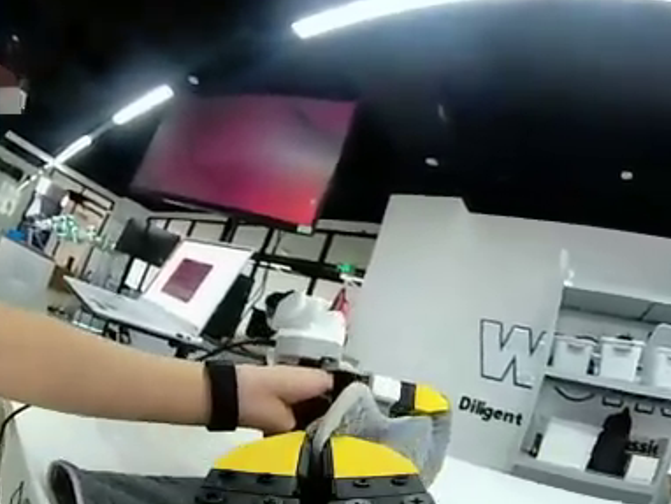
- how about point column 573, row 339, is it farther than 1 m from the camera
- yes
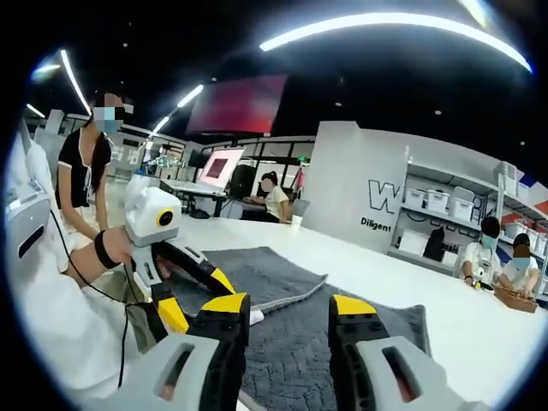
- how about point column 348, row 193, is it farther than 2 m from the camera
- yes
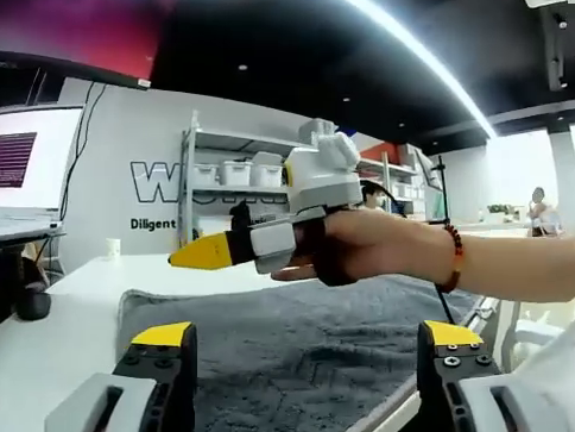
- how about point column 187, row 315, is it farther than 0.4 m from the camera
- no
